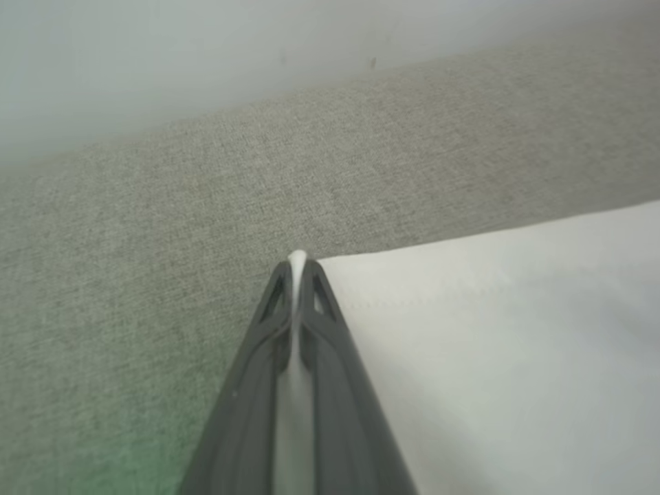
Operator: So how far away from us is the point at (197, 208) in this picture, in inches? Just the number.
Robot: 4.6
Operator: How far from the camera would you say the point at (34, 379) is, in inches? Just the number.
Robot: 3.1
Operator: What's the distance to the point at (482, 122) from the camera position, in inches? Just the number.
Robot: 6.3
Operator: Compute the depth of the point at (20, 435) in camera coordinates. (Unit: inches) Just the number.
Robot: 2.8
